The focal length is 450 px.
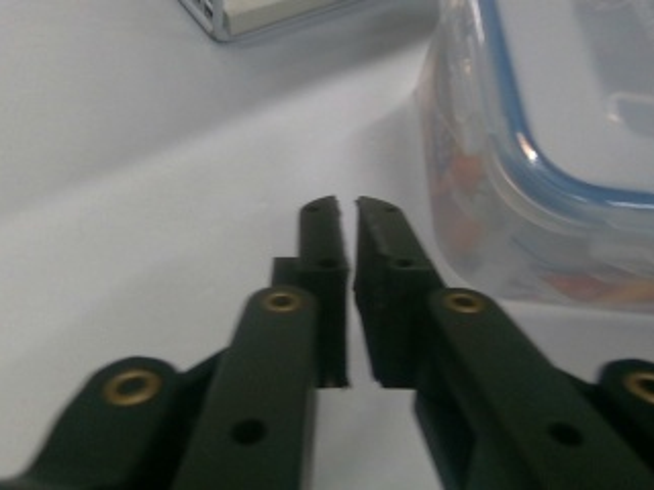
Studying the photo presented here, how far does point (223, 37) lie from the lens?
19.7 centimetres

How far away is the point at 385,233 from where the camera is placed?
9.6cm

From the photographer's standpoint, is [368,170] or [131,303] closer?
[131,303]

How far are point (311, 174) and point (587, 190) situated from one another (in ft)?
0.317

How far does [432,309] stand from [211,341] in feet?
0.272

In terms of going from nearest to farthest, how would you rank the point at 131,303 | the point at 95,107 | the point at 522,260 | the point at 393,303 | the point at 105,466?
the point at 105,466, the point at 393,303, the point at 522,260, the point at 131,303, the point at 95,107

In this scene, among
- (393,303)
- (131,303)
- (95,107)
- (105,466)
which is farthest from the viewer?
(95,107)

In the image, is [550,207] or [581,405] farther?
[550,207]

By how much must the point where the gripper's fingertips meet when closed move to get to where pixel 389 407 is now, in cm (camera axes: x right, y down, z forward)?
(1.1, 4.7, 2.2)

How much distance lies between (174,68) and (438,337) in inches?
6.67

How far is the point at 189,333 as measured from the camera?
0.136 m

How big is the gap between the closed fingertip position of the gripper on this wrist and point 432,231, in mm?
63

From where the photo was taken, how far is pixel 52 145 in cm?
16.1

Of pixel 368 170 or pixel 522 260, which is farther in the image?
pixel 368 170

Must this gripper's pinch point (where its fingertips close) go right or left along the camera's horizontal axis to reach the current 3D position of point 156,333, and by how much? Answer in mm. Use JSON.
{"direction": "left", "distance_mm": 60}

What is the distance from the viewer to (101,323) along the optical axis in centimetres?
13.4

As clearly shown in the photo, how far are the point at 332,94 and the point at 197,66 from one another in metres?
0.060

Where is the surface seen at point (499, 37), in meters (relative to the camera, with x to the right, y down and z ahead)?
(0.047, -0.057, 0.123)

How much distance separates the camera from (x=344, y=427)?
0.129 meters

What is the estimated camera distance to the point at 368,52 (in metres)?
0.210

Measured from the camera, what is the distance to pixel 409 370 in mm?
85

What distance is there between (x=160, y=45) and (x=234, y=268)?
114mm

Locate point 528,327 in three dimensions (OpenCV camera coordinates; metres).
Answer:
(0.068, 0.028, 0.151)

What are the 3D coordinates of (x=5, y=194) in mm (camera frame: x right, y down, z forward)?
(-111, -17, 149)

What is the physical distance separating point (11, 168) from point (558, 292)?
0.632 feet

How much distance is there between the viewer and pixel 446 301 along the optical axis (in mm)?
78

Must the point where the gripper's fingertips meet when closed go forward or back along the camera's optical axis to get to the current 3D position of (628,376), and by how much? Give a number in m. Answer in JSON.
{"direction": "back", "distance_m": 0.049}
